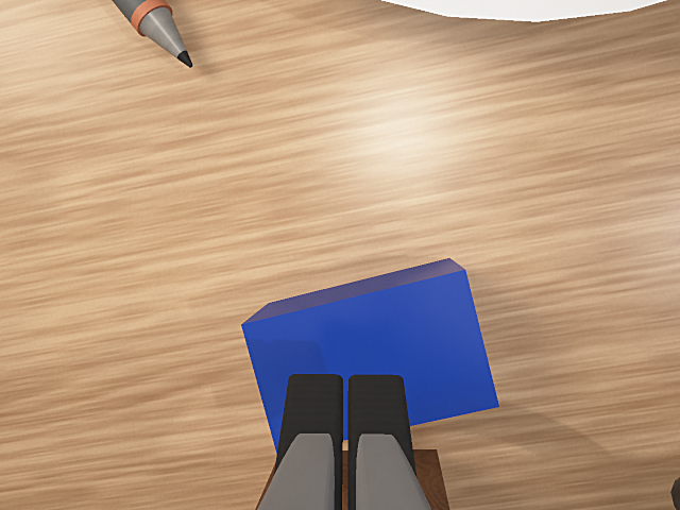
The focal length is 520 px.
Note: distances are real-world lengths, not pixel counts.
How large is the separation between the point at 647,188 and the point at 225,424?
130 mm

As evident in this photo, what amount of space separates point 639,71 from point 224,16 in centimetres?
10.7

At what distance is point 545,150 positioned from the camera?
5.26 inches

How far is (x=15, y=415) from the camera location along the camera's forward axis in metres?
0.15

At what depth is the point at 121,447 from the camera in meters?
0.15

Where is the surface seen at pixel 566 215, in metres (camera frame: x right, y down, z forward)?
(0.059, -0.010, 0.135)

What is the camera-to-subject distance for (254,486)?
0.15 metres

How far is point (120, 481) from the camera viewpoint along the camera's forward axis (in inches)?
5.98

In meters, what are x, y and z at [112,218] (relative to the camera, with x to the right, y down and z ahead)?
(-0.064, -0.010, 0.145)

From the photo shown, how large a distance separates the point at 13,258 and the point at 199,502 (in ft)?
0.29

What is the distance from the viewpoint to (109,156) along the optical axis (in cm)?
14.4

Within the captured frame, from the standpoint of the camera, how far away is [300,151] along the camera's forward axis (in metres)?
0.14

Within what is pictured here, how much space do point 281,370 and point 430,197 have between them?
59 mm

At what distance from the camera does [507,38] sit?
5.20 inches
